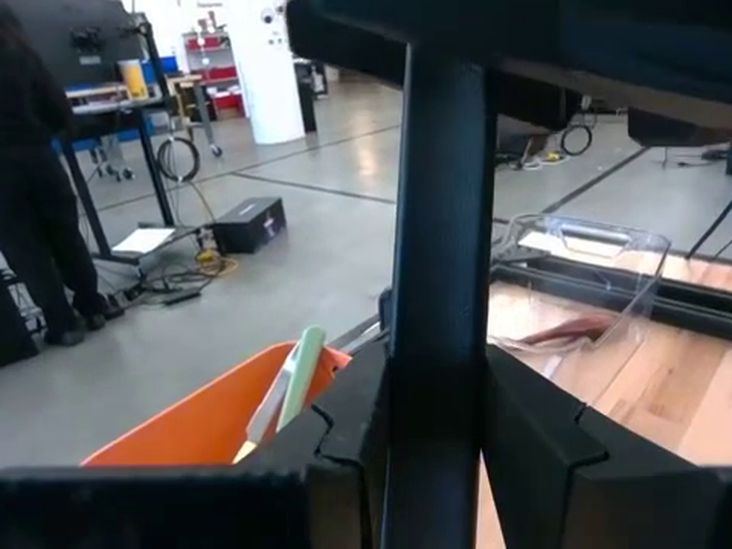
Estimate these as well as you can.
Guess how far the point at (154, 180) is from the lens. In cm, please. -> 336.5 centimeters
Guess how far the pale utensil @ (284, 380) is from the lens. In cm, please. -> 39.6 centimeters
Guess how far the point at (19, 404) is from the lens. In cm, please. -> 202.8 centimeters
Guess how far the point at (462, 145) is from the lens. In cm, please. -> 9.4 centimeters
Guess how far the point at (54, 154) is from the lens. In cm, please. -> 217.4 centimeters
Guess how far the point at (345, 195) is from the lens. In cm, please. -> 419.9 centimeters
